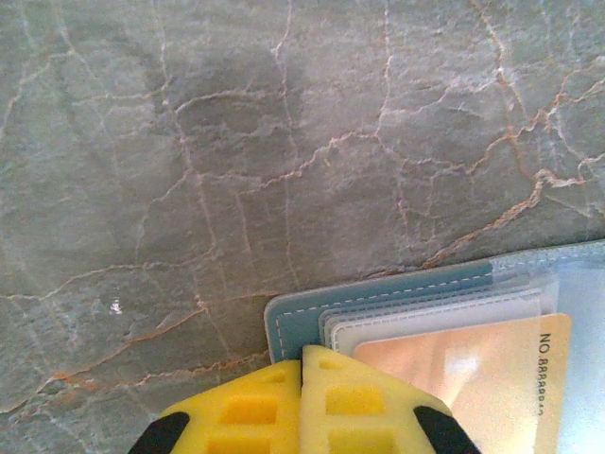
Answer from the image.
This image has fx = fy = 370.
Q: Estimate depth: the surface at column 108, row 98. Answer in a sentence.
A: Its depth is about 2.8 inches.
Q: Quick one: depth of the surface at column 299, row 36? Answer in a sentence.
A: It's roughly 2.9 inches from the lens.
Q: Report the depth value at the surface at column 146, row 378. Tell me briefly.
A: Estimated at 3.5 inches.
Q: Give the depth of the surface at column 342, row 322 relative to the camera. Tell me briefly.
A: 3.4 inches or so.
Q: Please tell me the depth of the surface at column 530, row 229 as seen from the camera. Tell me briefly.
A: Estimated at 3.8 inches.
Q: depth of the surface at column 269, row 309
Answer in a sentence.
A: Its depth is about 3.5 inches.
Q: Could you estimate how far the surface at column 275, row 137 is from the camera? Tell me briefly.
A: Roughly 3.1 inches from the viewpoint.
